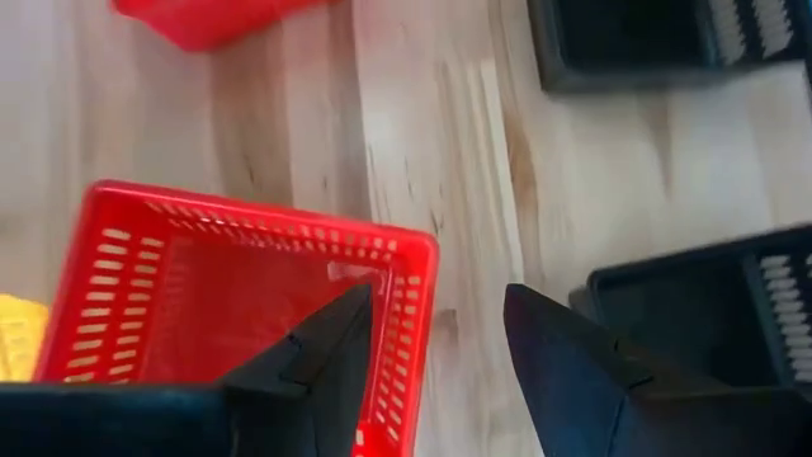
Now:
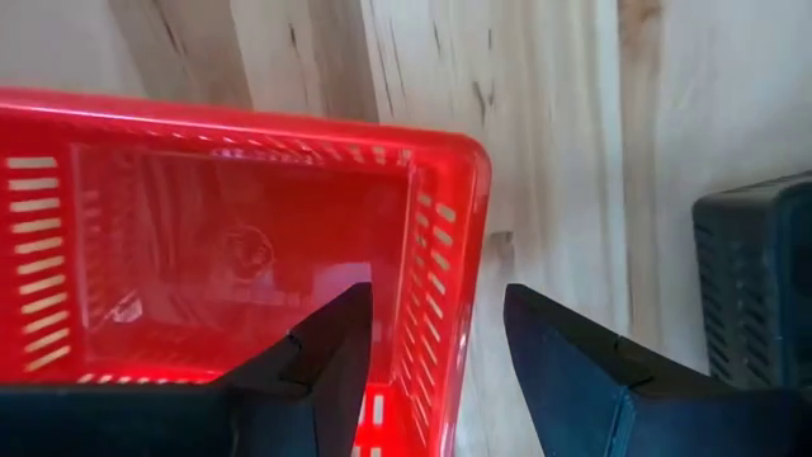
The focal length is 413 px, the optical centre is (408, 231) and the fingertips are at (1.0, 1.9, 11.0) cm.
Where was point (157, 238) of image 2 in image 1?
[218, 306]
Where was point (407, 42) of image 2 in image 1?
[393, 190]
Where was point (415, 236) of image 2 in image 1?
[392, 306]
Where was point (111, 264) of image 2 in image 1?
[177, 319]
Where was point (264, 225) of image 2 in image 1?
[291, 296]
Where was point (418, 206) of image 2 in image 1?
[395, 286]
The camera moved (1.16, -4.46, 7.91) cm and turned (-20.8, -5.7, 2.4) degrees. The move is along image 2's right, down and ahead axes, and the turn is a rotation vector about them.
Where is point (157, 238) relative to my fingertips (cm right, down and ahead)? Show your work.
In image 1: (218, 306)
Lens distortion: small
With the camera's turn undone = (218, 306) rotated by (20.8, 5.7, -2.4) degrees = (266, 161)
Parallax in x = 266 − 157 = 109 px
Pixels from centre = 266 − 408 = -142 px
Depth = (focal length × move right − pixels from centre × move ahead) ÷ parallax = (413 × 1.16 − (-142) × 7.91) ÷ 109 = (479.08 − (-1123.22)) ÷ 109 = 1602.3 ÷ 109 = 14.7 cm
Right of the camera = (x − centre x) × depth ÷ focal length = (157 − 408) × 14.7 ÷ 413 = -8.9 cm
Down from the camera = (y − centre y) × depth ÷ focal length = (238 − 231) × 14.7 ÷ 413 = 0.2 cm
From the fingertips = (right, down, depth) − fingertips = (-8.9, 0.2, 14.7) − (1.0, 1.9, 11.0) = (-9.9, -1.7, 3.7) cm
Between the fingers? no
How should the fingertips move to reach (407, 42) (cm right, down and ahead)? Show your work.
In image 1: (393, 190)
Lens distortion: small, but the parallax is too slight for a reliable depth
Depth by eye ≈ 14.5 cm
Right of the camera = (x − centre x) × depth ÷ focal length = (407 − 408) × 14.5 ÷ 413 = 0.0 cm
Down from the camera = (y − centre y) × depth ÷ focal length = (42 − 231) × 14.5 ÷ 413 = -6.6 cm
From the fingertips = (right, down, depth) − fingertips = (0.0, -6.6, 14.5) − (1.0, 1.9, 11.0) = (-1.0, -8.5, 3.5) cm
Between the fingers? no
